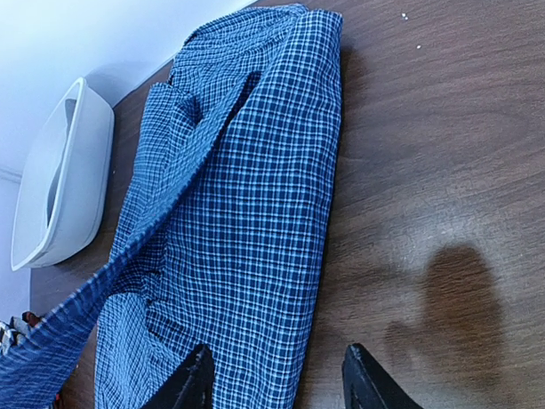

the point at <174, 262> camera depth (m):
0.205
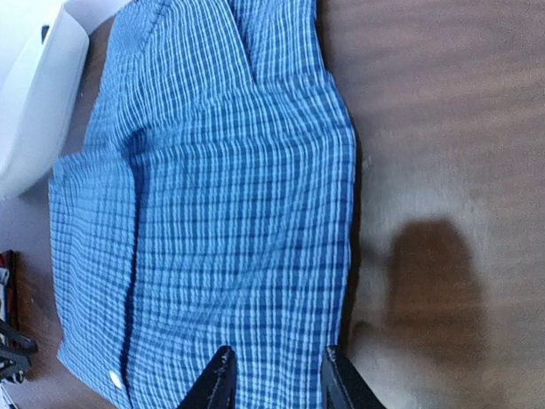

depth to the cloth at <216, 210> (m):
0.158
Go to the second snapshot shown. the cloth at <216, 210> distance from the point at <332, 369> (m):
0.103
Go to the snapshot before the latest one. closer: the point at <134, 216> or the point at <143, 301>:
point at <143, 301>
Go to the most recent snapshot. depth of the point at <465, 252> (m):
0.114
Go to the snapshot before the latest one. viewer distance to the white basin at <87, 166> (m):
0.335
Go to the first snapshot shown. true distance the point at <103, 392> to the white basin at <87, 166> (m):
0.282
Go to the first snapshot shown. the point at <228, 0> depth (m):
0.323
